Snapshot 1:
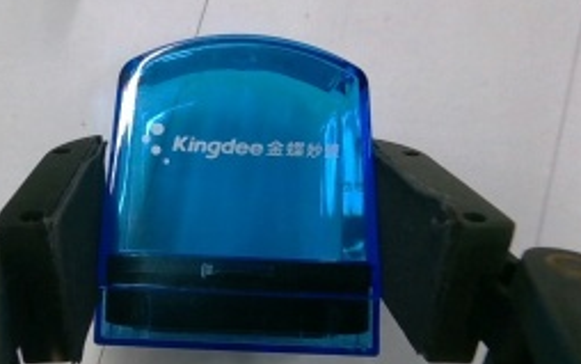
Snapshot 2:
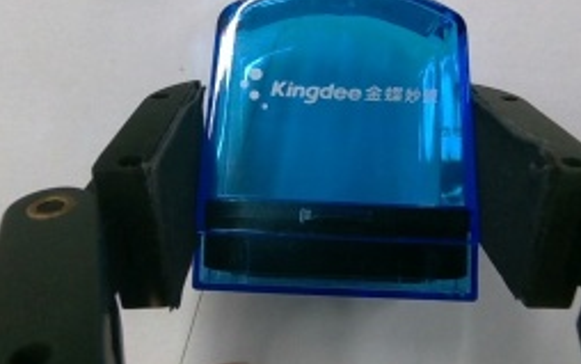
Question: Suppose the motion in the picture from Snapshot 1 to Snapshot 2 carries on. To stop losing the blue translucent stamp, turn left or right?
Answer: Right

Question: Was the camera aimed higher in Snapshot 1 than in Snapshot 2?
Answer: Yes

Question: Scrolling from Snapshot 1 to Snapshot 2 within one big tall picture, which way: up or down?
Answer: Down

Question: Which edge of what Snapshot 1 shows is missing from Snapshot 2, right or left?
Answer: Right

